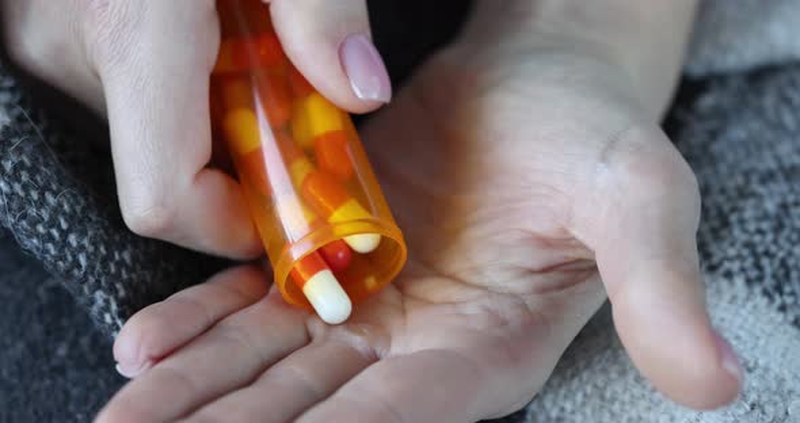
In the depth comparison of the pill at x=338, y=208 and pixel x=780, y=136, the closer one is the pill at x=338, y=208.
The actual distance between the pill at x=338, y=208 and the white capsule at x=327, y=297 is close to 1.8 cm.
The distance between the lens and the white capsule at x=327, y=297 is 27.4 cm.
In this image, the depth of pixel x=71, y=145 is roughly 31.0 cm.
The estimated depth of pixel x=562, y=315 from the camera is 27.8 cm.
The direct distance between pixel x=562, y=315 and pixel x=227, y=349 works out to 6.6 cm.
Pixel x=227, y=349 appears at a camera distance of 26.7 cm.
